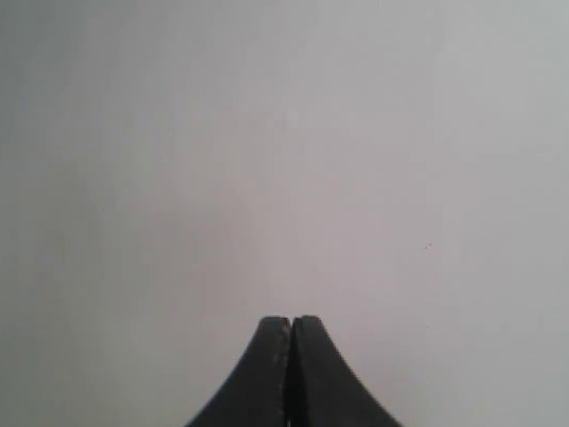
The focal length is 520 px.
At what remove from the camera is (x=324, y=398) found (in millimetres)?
82

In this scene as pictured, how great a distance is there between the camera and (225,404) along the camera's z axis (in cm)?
8.0

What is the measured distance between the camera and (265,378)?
8.7 centimetres

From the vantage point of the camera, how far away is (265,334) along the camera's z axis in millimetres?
105

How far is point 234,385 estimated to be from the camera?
0.281ft

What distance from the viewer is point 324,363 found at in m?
0.093

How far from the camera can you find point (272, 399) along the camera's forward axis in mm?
81
